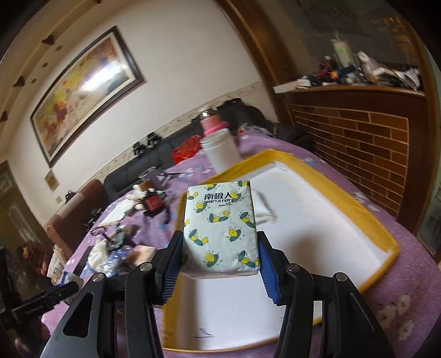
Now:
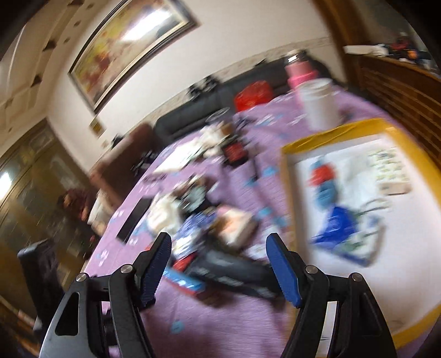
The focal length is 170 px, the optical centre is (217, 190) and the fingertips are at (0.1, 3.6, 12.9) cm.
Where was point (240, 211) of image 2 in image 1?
[151, 247]
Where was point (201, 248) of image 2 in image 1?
[118, 273]
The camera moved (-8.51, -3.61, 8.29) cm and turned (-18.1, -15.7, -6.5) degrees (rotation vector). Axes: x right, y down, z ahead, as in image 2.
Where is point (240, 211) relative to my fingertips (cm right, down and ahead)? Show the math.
Match in image 1: (151, 247)
Lens distortion: too large to triangulate
Depth by eye ≈ 25.4 cm
Right of the camera ≈ 3.4 cm
Down from the camera ≈ 3.3 cm
Offset = (right, down, depth) − fingertips = (3.4, 3.3, 25.4) − (0.1, 3.6, 12.9) = (3.3, -0.3, 12.5) cm
Between the fingers? no
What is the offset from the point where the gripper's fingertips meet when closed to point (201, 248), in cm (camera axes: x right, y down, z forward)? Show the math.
Match in image 1: (118, 273)
Lens distortion: too large to triangulate
Depth by eye ≈ 21.0 cm
Right of the camera ≈ -2.2 cm
Down from the camera ≈ 7.5 cm
Offset = (right, down, depth) − fingertips = (-2.2, 7.5, 21.0) − (0.1, 3.6, 12.9) = (-2.3, 3.9, 8.1) cm
Between the fingers? no
